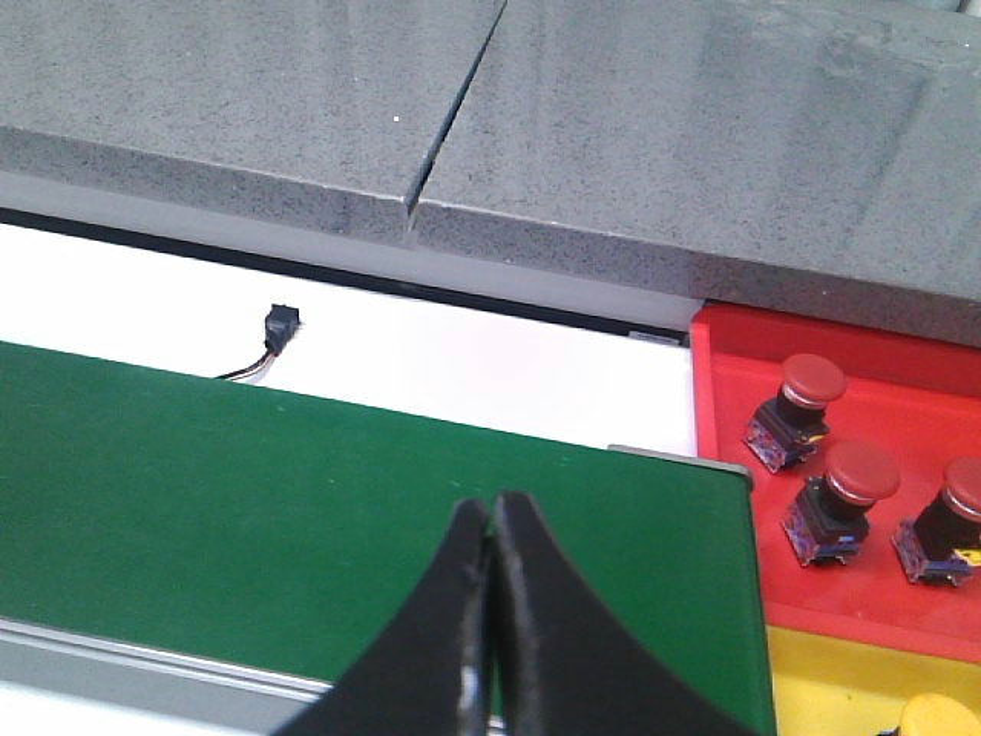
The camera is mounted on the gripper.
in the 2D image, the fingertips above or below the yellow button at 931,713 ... Above.
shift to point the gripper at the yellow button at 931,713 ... Right 18 cm; down 18 cm.
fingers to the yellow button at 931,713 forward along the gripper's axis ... 15 cm.
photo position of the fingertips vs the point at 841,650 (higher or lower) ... Higher.
